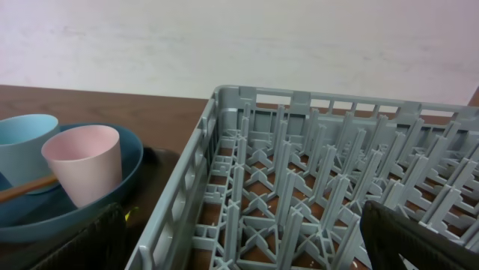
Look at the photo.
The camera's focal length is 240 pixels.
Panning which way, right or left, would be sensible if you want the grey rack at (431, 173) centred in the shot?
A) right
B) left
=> A) right
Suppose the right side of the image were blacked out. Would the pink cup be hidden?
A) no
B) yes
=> A) no
